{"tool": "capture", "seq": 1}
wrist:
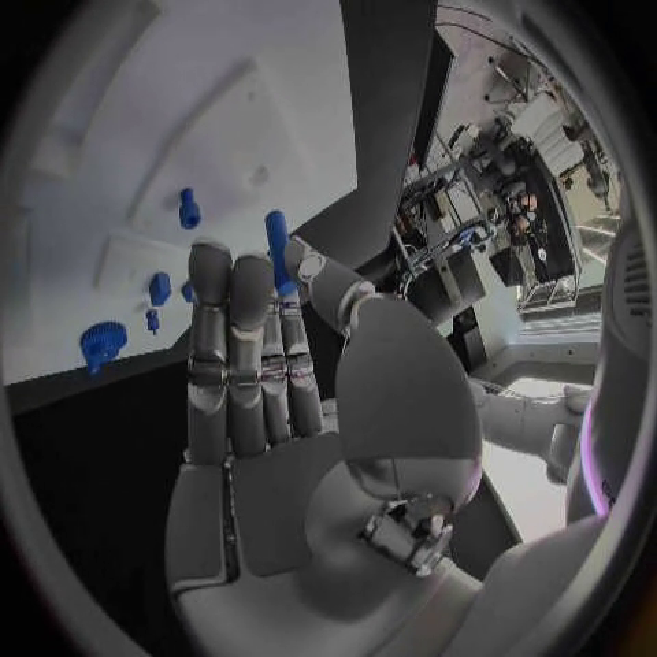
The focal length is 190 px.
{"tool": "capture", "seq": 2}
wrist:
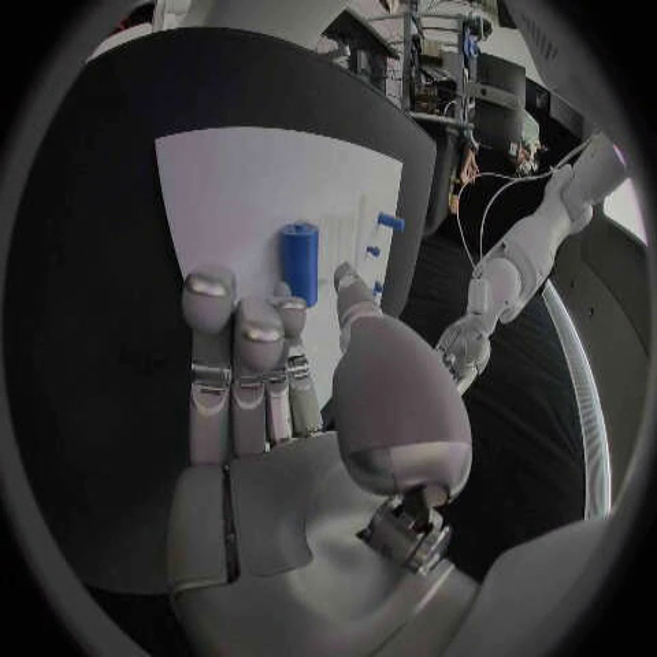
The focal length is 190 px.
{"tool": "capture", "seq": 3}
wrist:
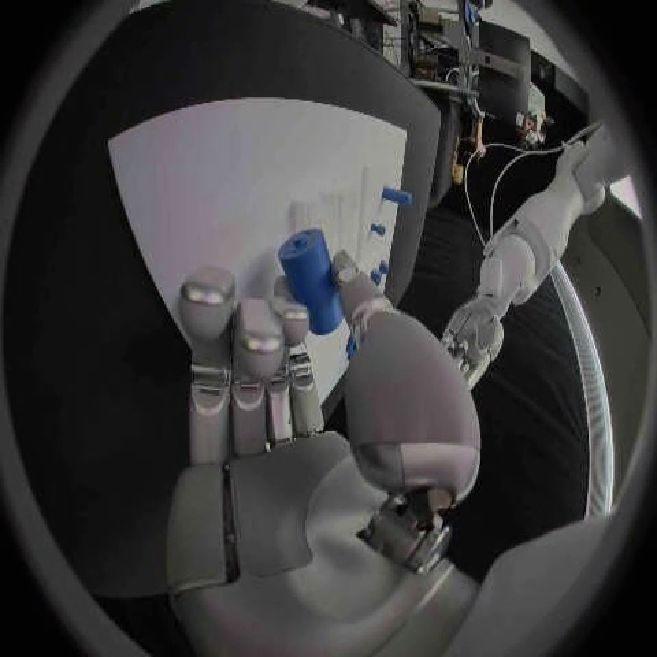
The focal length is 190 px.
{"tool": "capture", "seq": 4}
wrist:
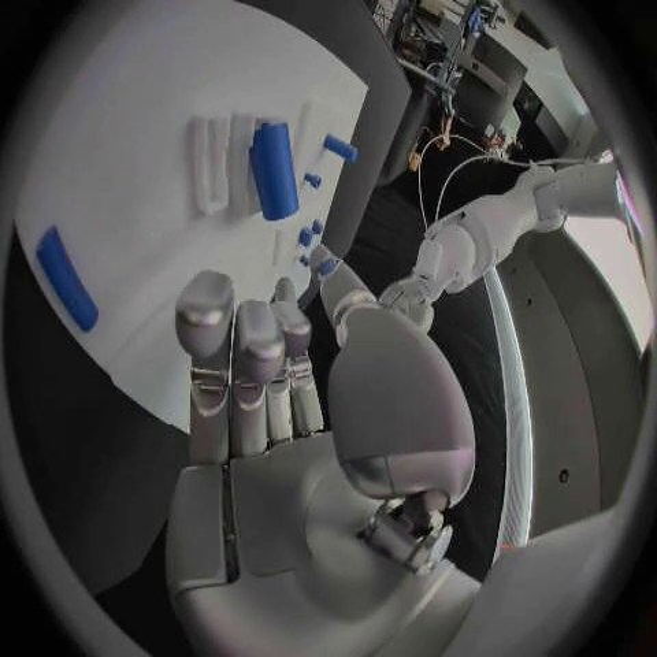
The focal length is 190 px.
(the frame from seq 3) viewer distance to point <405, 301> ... 1195 mm
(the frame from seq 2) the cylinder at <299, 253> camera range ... 146 mm
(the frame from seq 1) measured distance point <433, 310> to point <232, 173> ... 1190 mm
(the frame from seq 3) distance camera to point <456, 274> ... 1370 mm
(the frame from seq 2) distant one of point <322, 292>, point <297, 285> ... point <322, 292>
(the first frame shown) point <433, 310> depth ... 1028 mm
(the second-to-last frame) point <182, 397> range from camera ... 119 mm
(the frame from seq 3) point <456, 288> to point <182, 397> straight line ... 1705 mm
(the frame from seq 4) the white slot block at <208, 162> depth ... 90 mm
